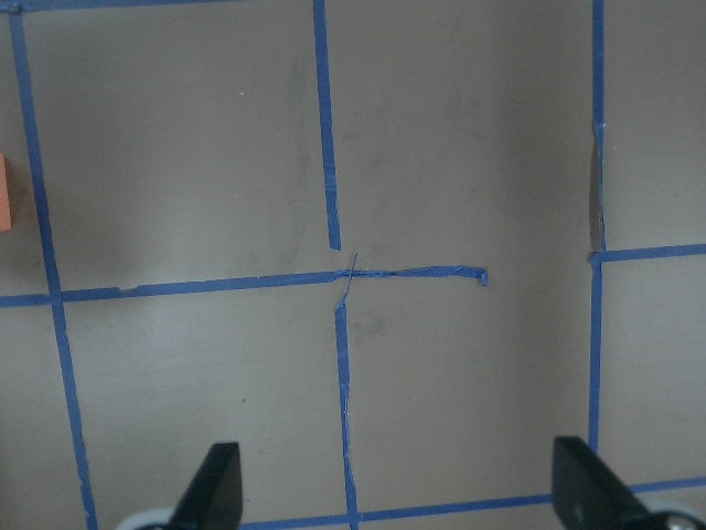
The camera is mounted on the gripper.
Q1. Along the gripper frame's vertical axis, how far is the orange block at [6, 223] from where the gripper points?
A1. up: 6.8cm

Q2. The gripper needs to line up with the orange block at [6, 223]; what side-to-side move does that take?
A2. left: 30.3cm

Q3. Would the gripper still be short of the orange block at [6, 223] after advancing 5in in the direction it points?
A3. yes

